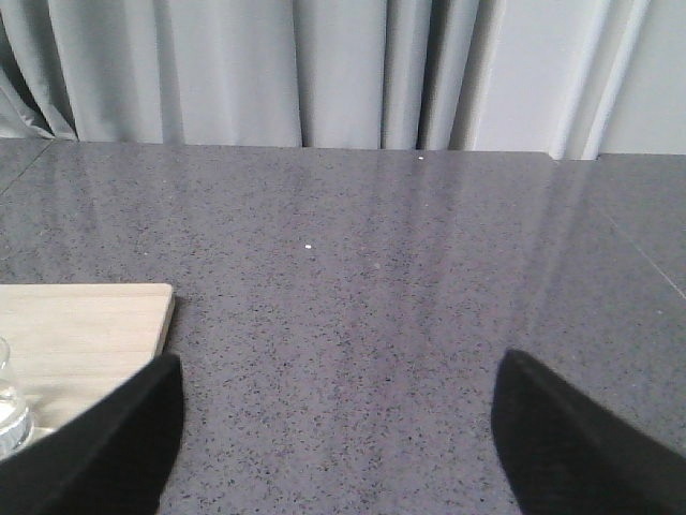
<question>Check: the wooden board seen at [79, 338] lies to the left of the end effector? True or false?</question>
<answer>True.</answer>
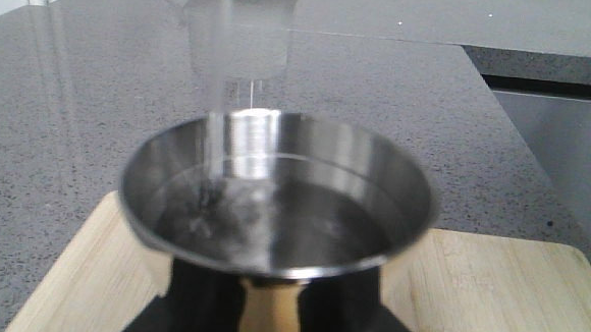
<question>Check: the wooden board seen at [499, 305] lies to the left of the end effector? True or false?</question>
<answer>False.</answer>
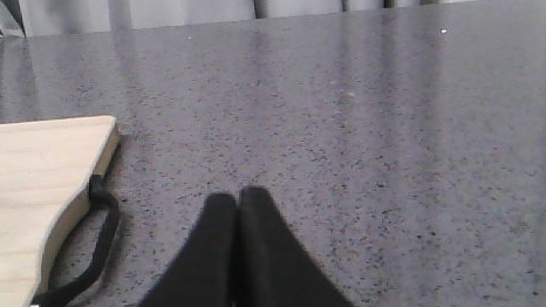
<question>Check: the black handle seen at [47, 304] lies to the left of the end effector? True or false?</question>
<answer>True.</answer>
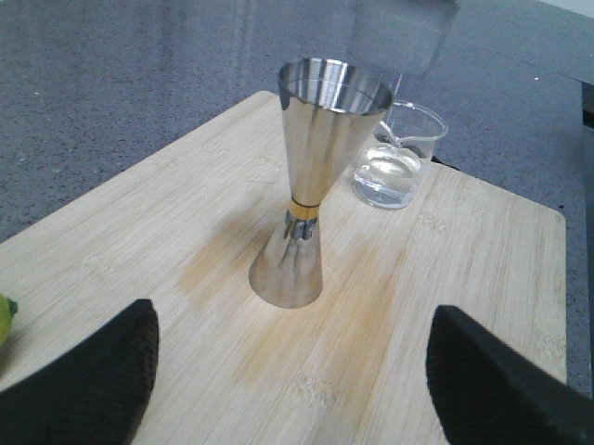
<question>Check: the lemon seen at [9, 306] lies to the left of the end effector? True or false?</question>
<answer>True.</answer>
